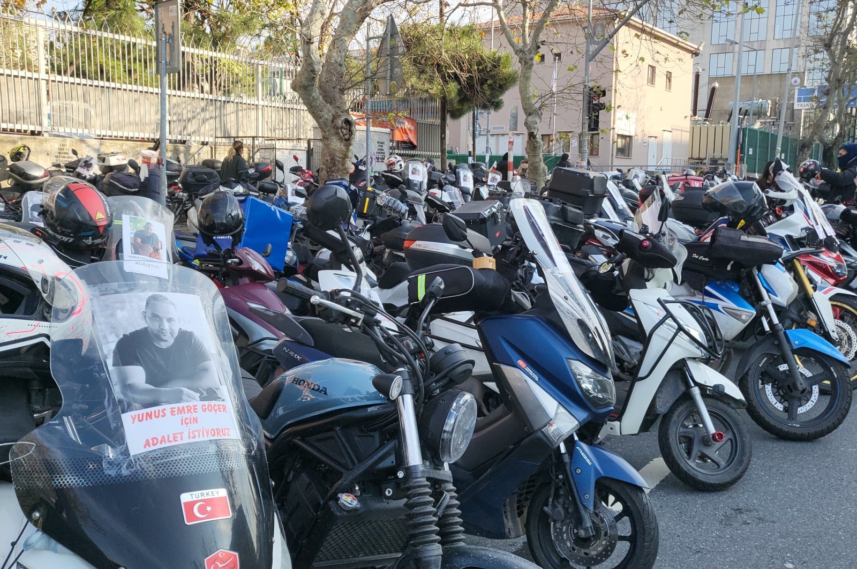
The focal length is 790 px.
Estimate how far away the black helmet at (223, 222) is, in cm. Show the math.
Opposite edges: (232, 195), (232, 246)
Actual size ≈ 32.6 cm
Size in pixels = 246 − 195 = 51 px
Distance = focal length × actual size ÷ size in pixels = 790 × 32.6 ÷ 51 = 505.0 cm
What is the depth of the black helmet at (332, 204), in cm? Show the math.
Opposite edges: (327, 184), (327, 230)
Actual size ≈ 18.1 cm
Size in pixels = 230 − 184 = 46 px
Distance = focal length × actual size ÷ size in pixels = 790 × 18.1 ÷ 46 = 310.8 cm
